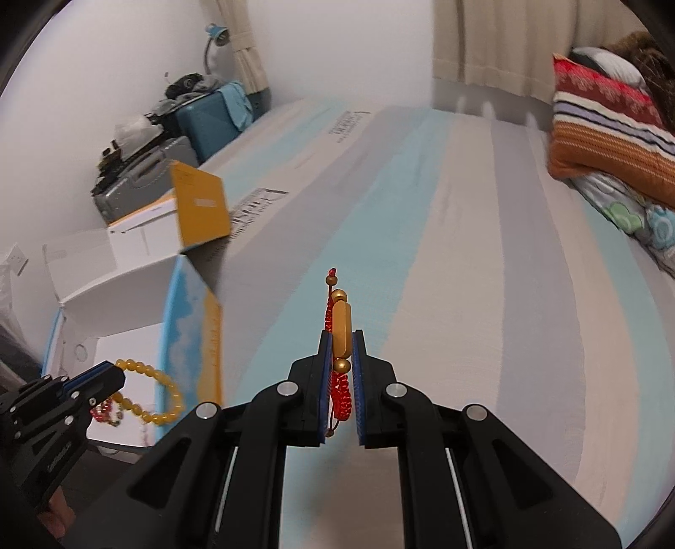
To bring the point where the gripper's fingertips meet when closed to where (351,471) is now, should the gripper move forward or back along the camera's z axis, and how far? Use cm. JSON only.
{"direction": "forward", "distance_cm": 8.3}

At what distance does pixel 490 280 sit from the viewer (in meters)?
0.352

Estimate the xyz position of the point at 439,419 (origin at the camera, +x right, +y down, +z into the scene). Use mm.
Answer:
(31, 46, 70)

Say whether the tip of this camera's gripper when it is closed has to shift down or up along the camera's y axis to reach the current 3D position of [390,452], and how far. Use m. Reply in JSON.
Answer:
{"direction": "down", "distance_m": 0.146}

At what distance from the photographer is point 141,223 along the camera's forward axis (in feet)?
1.479

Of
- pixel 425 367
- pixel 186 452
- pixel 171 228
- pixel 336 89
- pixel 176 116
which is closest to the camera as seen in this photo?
pixel 186 452

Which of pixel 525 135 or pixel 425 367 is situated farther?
pixel 525 135

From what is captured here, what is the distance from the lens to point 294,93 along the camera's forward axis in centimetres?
104.6

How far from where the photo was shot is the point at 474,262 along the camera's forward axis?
0.382 m

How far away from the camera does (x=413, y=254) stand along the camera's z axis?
406 millimetres

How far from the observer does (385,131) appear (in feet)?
2.538

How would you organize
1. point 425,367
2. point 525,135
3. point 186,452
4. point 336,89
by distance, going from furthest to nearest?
point 336,89, point 525,135, point 425,367, point 186,452

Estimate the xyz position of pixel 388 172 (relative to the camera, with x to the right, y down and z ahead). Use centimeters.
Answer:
(10.8, -25.4, 60.1)

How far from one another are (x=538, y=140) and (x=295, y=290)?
99.1 cm

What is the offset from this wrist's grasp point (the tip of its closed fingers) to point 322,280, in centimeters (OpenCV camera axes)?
(-3.5, -3.0, 25.6)

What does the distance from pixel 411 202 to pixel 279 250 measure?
0.281 metres

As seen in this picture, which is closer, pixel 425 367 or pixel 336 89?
pixel 425 367

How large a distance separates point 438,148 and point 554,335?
0.610 meters

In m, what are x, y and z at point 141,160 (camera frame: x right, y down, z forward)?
(-0.784, -0.441, 0.698)

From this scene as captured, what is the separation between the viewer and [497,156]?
0.624 meters

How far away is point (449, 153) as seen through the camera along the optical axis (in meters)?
0.645

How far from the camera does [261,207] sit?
0.556m

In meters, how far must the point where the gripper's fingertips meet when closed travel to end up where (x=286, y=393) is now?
0.058

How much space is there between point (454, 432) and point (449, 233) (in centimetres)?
41.8

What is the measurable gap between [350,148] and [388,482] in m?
0.795

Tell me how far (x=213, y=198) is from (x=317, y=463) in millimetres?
430

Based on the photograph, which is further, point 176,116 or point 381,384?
point 176,116
